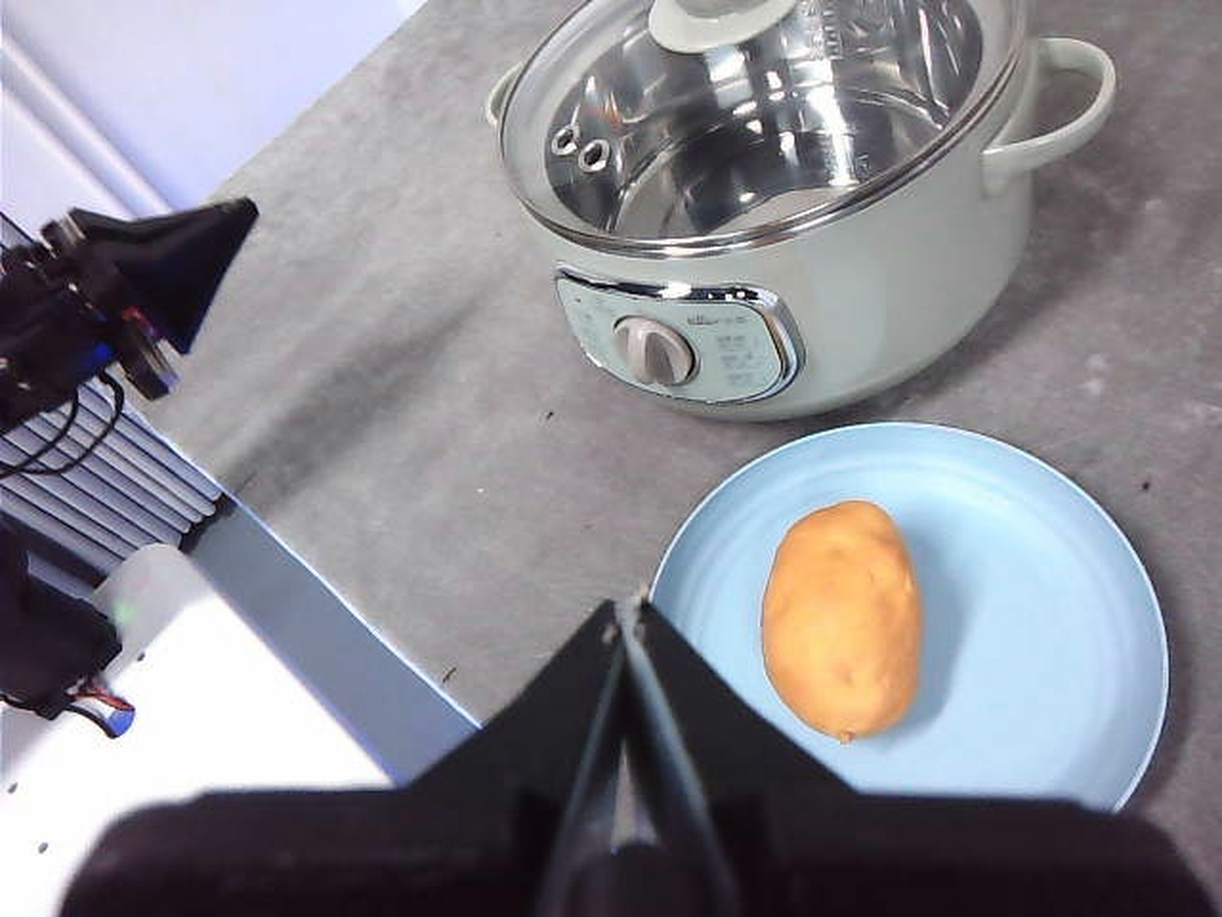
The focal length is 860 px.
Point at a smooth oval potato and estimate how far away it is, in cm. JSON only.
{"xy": [842, 600], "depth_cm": 31.9}
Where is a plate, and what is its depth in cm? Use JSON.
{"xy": [1041, 698], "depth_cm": 33.4}
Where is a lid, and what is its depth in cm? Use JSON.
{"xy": [642, 148], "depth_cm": 47.0}
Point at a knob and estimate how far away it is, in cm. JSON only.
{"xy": [655, 352], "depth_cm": 38.3}
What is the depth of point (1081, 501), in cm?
35.1
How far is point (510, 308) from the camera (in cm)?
56.6
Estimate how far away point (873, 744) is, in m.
0.344
